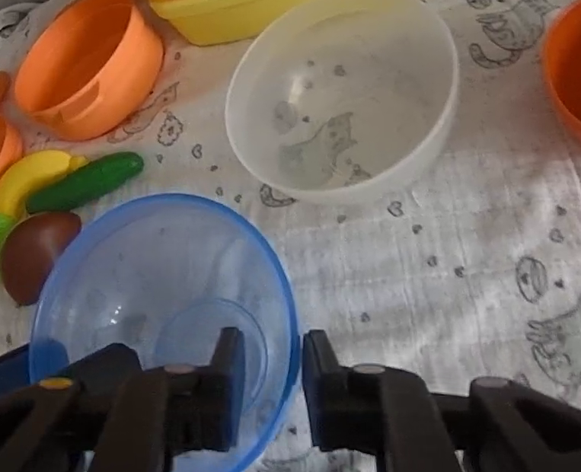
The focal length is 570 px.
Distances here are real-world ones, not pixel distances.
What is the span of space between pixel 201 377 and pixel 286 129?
16.3 centimetres

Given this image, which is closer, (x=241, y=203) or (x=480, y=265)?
(x=480, y=265)

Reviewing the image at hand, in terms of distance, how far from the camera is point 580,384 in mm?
161

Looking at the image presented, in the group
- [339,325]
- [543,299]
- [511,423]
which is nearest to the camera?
[511,423]

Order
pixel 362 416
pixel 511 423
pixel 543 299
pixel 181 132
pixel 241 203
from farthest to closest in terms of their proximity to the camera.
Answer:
pixel 181 132
pixel 241 203
pixel 543 299
pixel 362 416
pixel 511 423

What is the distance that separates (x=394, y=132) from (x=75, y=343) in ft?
0.478

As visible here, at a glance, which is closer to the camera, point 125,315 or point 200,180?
point 125,315

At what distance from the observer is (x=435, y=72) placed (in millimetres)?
215

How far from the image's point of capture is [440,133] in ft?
0.611

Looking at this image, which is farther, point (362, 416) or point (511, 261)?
point (511, 261)

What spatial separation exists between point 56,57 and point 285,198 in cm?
19.8

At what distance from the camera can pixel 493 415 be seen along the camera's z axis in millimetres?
79

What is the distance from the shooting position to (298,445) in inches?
7.50

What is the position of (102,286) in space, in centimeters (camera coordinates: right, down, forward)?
(-6.2, 1.7, 17.9)

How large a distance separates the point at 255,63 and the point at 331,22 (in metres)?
0.039

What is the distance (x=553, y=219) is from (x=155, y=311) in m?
0.139

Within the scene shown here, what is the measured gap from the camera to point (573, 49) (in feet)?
0.591

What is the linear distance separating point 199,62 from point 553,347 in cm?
22.5

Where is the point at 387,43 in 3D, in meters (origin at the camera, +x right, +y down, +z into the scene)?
(0.043, -0.084, 0.237)

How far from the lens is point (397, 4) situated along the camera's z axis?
0.683ft

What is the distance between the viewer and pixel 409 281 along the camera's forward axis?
7.84 inches

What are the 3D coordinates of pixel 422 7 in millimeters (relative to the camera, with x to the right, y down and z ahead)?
(50, -85, 195)

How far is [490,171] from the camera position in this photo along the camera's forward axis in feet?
0.662
